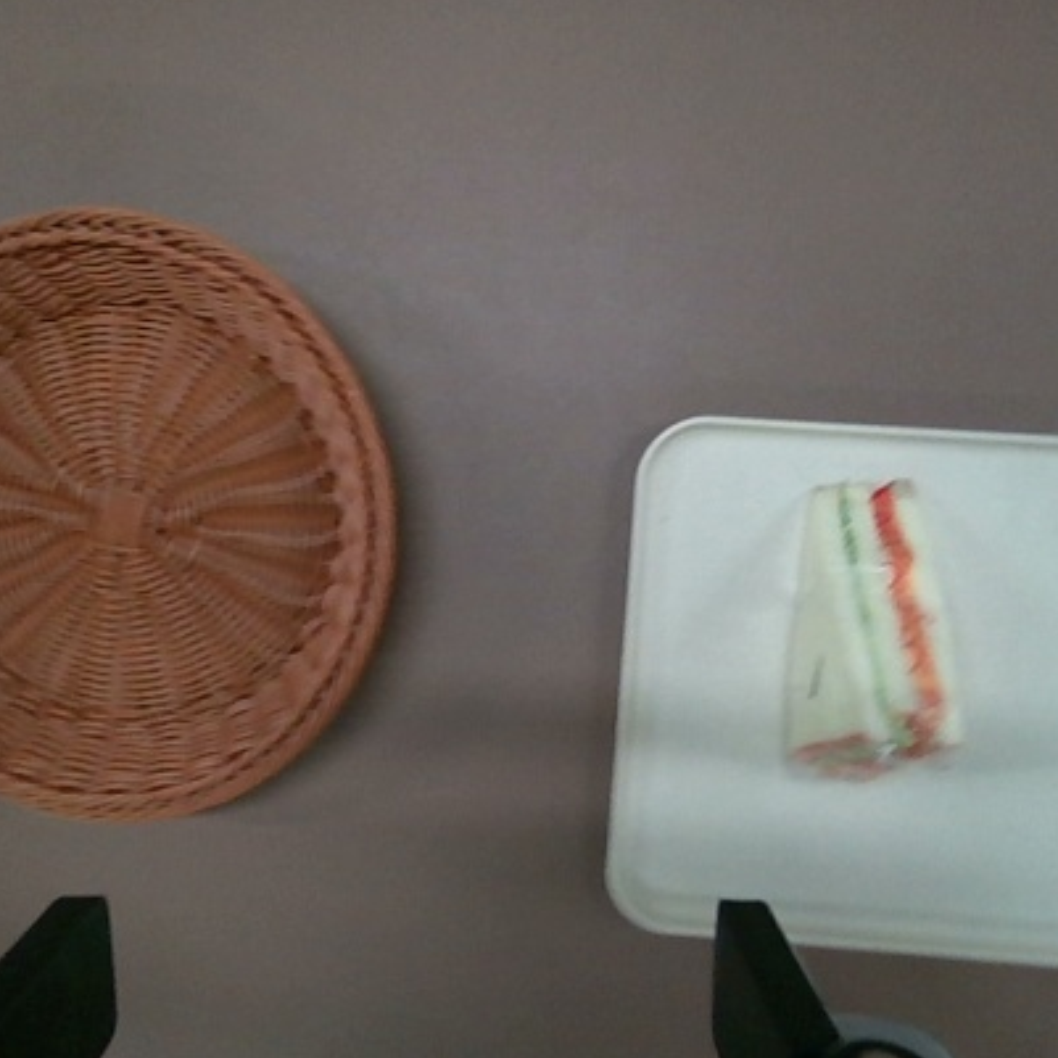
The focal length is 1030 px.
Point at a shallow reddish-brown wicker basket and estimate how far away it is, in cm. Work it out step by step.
Position in the image: (101, 492)
Endpoints: (8, 226), (203, 809)
Apparent size = sqrt((203 - 8)^2 + (809 - 226)^2) = 615 px
Real size: about 29.0 cm
Distance = focal length * real size / apparent size = 1030 * 29.0 / 615 = 48.6 cm
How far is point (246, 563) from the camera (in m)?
0.524
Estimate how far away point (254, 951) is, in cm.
56.0
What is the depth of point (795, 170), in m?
0.497
